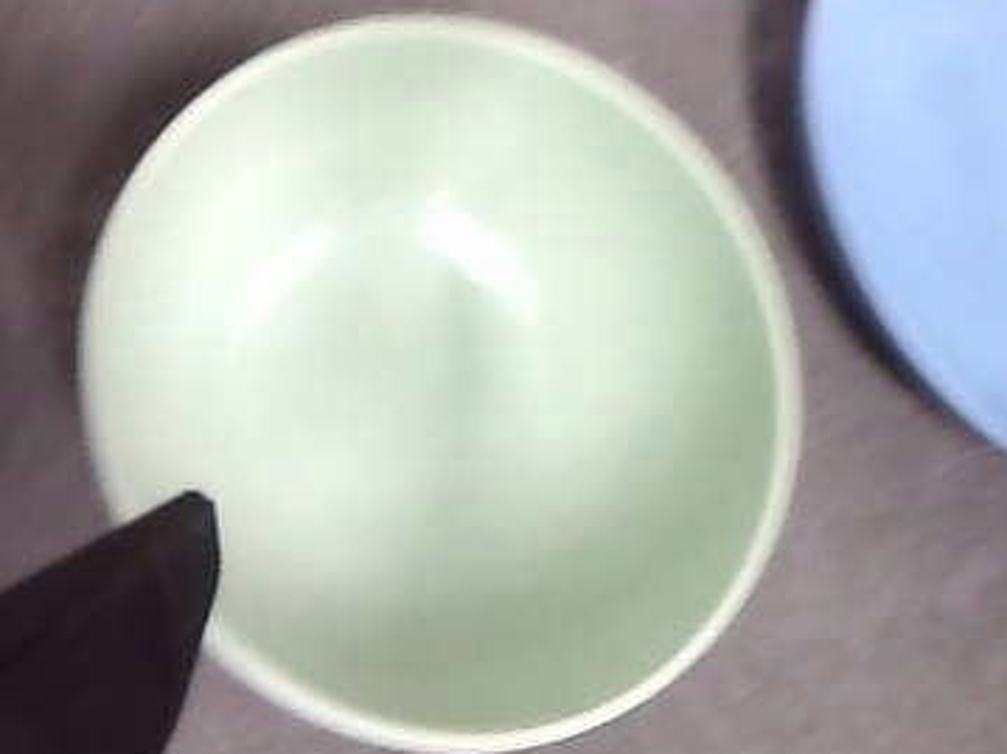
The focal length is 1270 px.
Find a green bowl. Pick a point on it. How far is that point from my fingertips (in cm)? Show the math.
Where the fingertips would meet: pixel (704, 519), depth: about 12.3 cm
Green bowl: pixel (433, 304), depth: about 29.1 cm
Forward = object depth - fingertip depth = 29.1 - 12.3 = 16.8 cm
Right of the fingertips: about -6.1 cm
Down from the fingertips: about -0.9 cm
Distance = sqrt(forward^2 + right^2 + down^2) = sqrt(16.8^2 + (-6.1)^2 + (-0.9)^2) = 17.9 cm
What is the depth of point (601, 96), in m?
0.281
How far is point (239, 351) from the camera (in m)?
0.264
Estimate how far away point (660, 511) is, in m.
0.280
